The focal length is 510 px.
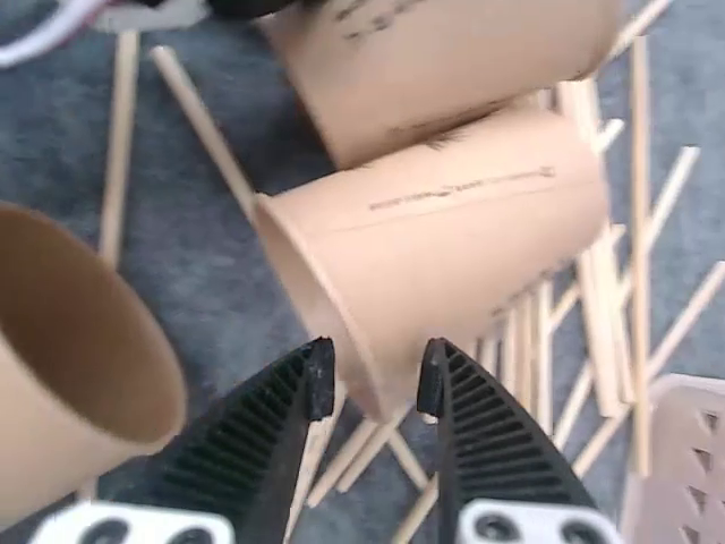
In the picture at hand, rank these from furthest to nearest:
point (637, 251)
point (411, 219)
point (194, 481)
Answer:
1. point (637, 251)
2. point (411, 219)
3. point (194, 481)

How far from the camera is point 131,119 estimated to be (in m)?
0.177

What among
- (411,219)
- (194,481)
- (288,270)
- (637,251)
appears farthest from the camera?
(637,251)

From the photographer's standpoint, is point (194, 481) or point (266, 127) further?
point (266, 127)

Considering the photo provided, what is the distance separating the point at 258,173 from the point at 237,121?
2.0cm

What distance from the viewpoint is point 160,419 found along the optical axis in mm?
144

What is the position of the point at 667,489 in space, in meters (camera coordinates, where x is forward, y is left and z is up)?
(0.212, -0.128, -0.091)

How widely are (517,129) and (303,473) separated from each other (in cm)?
13.9

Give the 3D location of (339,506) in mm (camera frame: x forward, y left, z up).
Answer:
(198, 7, -92)

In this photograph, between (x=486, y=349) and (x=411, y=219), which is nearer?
(x=411, y=219)

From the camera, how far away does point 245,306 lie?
188mm

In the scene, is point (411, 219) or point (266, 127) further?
point (266, 127)

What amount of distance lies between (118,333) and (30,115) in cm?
7.7

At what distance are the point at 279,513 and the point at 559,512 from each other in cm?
4.9

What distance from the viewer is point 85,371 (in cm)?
16.4

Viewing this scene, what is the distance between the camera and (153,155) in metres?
0.180

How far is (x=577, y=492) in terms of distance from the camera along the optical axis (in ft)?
0.273

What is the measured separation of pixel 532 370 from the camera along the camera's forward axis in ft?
0.721

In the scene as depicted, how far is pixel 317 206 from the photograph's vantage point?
13.3 centimetres

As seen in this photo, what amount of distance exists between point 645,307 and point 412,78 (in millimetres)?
168

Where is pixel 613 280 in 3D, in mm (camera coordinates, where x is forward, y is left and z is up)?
(233, -115, -6)

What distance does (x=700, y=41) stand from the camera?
0.827 feet

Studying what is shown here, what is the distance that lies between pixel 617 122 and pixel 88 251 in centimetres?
22.4
